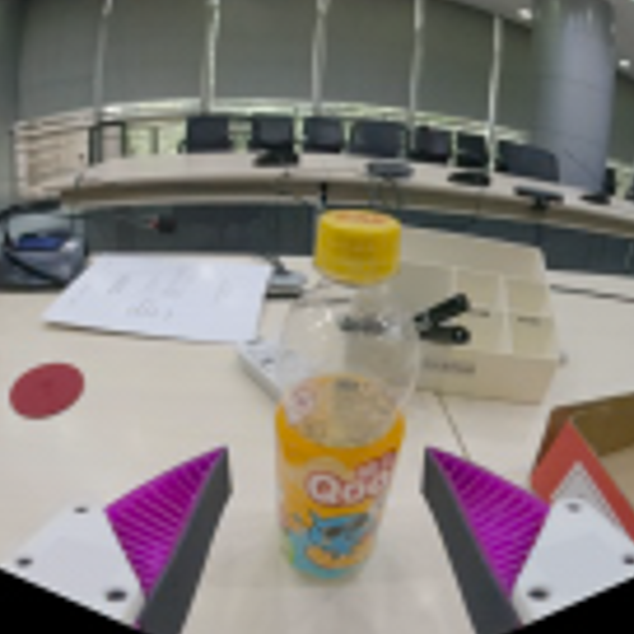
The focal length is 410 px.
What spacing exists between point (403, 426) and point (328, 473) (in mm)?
40

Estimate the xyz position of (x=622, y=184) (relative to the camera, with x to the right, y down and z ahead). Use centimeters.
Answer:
(603.4, -257.2, 602.6)

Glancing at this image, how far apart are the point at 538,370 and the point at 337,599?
283 mm

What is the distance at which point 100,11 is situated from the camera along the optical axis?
11.147 ft

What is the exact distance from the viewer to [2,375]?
354 millimetres

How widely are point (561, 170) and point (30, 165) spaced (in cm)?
637.1

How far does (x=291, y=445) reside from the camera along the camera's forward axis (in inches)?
6.55

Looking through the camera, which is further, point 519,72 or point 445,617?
point 519,72

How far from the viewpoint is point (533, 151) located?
283.9 cm

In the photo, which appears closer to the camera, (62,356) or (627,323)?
(62,356)

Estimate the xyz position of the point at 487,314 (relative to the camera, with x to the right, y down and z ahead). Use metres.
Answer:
(0.177, -0.002, 0.400)

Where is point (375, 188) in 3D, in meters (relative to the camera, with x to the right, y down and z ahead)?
(0.243, -0.536, 1.638)

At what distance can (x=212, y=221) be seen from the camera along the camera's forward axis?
75.59 inches

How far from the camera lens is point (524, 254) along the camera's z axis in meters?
0.457

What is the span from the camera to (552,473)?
0.257 meters

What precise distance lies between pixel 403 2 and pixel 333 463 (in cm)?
606.2

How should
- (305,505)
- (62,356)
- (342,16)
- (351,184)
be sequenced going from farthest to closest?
(342,16) → (351,184) → (62,356) → (305,505)

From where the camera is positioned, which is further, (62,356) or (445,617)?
(62,356)

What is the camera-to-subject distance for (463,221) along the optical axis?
5.775 feet

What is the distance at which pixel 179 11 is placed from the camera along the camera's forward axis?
3.732 metres

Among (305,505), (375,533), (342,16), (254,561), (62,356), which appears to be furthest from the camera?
(342,16)

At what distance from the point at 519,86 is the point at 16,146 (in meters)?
7.368

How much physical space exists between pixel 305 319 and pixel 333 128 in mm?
5065
